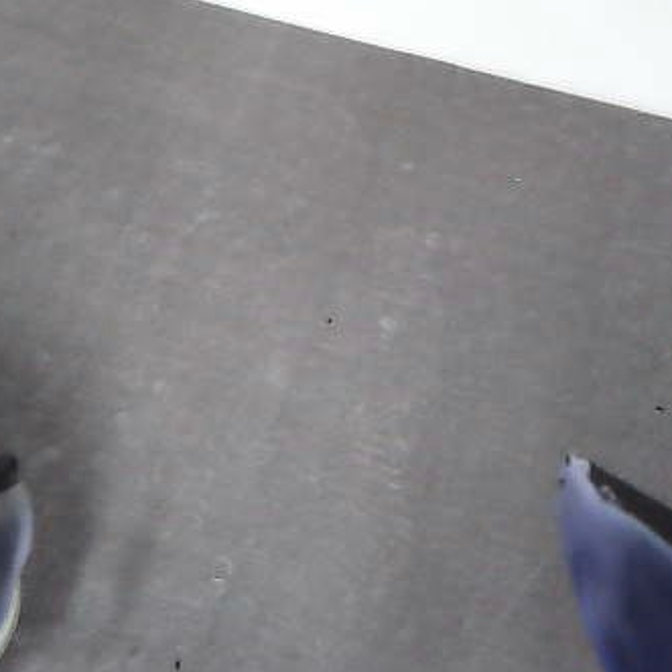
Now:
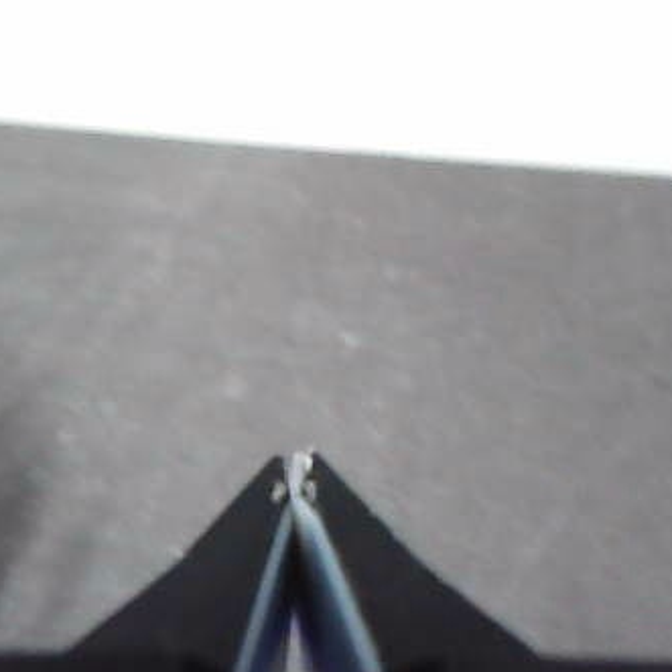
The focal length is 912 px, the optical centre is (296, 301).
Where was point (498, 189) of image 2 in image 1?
[547, 133]
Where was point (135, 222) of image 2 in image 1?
[181, 140]
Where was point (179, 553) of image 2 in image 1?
[228, 563]
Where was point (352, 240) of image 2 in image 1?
[396, 192]
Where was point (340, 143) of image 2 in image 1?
[393, 43]
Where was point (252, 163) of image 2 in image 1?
[301, 63]
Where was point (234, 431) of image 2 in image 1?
[277, 427]
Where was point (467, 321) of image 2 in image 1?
[498, 314]
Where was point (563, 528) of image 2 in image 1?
[553, 564]
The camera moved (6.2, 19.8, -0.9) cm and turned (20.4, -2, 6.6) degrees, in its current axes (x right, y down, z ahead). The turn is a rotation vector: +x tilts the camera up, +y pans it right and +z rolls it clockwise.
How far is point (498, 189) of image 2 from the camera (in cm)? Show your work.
Same point in image 1: (547, 133)
Lens distortion: small
Without the rotation = (547, 133) rotated by (-20.4, 2, -6.6) degrees = (578, 430)
Parallax in y = 430 − 189 = 241 px
Pixels from centre = 430 − 301 = 129 px
Depth = (focal length × move down − pixels from centre × move ahead) / parallax = (912 × 19.8 − 129 × (-0.9)) / 241 = (18057.6 − (-116.1)) / 241 = 18173.7 / 241 = 75.4 cm
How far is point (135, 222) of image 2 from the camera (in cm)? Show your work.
Same point in image 1: (181, 140)
Lens distortion: small
Without the rotation = (181, 140) rotated by (-20.4, 2, -6.6) degrees = (214, 480)
Parallax in y = 480 − 222 = 258 px
Pixels from centre = 480 − 301 = 179 px
Depth = (focal length × move down − pixels from centre × move ahead) / parallax = (912 × 19.8 − 179 × (-0.9)) / 258 = (18057.6 − (-161.1)) / 258 = 18218.7 / 258 = 70.6 cm
